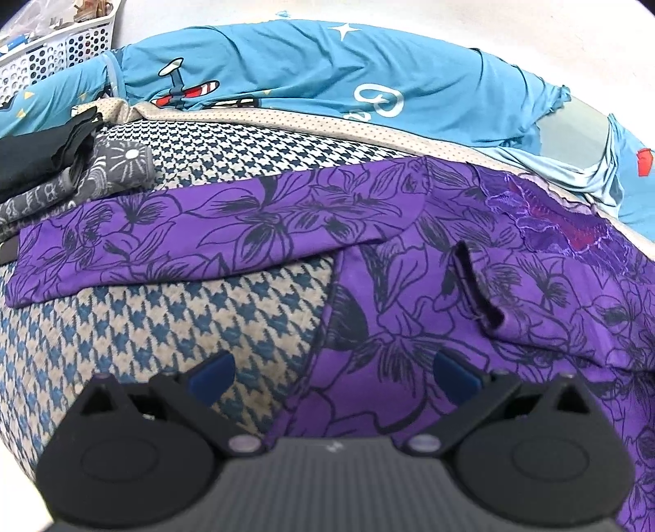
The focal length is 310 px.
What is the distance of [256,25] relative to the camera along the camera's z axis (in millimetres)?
366

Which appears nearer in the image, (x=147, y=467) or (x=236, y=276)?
(x=147, y=467)

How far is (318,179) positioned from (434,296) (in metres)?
0.173

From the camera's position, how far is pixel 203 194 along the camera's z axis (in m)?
0.272

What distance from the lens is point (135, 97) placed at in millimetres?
459

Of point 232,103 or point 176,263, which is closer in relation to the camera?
point 176,263

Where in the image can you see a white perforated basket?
[53,53]

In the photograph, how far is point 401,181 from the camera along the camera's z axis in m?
0.299

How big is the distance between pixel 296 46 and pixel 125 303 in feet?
1.403

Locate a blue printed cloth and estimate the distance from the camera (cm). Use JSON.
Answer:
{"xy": [328, 70], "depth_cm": 37.1}

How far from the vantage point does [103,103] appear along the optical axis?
1.320 feet

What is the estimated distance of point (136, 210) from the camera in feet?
0.806

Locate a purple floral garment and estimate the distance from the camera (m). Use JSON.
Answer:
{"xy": [409, 253], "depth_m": 0.240}

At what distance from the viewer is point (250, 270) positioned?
222 mm

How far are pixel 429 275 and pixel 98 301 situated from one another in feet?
0.878

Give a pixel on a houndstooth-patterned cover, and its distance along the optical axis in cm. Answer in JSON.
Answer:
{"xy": [172, 327], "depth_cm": 19.2}

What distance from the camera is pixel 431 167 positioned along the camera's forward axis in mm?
318

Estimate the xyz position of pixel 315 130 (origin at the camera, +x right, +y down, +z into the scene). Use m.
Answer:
(-0.028, -0.219, 0.405)

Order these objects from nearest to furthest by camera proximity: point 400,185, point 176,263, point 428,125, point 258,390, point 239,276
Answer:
point 258,390, point 176,263, point 239,276, point 400,185, point 428,125

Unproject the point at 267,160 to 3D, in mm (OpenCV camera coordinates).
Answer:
(-81, -147, 343)

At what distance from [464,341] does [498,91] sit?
37.3 cm
